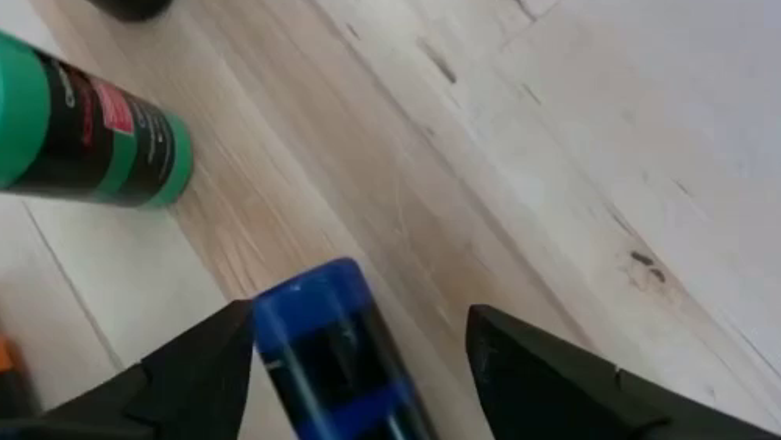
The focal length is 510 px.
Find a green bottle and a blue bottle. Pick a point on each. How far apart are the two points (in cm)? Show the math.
Green bottle: at (52, 103), depth ≈ 10.3 cm
Blue bottle: at (339, 383), depth ≈ 12.0 cm
Gap across the image ≈ 8.6 cm
Depth gap = 12.0 - 10.3 = 1.7 cm
Straight-line distance = √(gap across the image² + depth gap²) = √(8.6² + 1.7²) = 8.8 cm
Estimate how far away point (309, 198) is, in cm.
15.4
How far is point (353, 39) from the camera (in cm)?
15.2
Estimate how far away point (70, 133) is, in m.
0.109
